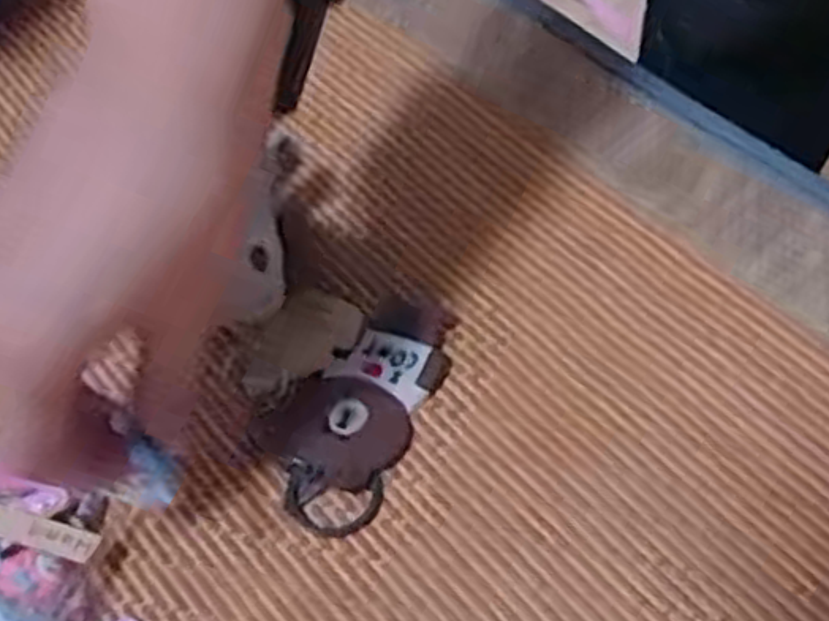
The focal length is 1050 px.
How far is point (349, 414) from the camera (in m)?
0.345
